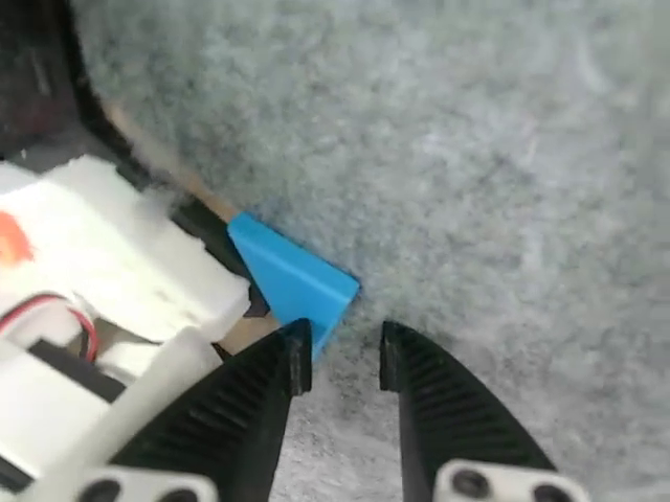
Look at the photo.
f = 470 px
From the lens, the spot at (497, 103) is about 8.5 centimeters away.
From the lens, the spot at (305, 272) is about 12.9 centimeters away.
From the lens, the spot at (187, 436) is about 8.4 centimeters away.
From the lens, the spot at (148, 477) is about 7.3 centimeters away.
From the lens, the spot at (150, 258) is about 13.4 centimeters away.
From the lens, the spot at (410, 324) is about 12.7 centimeters away.
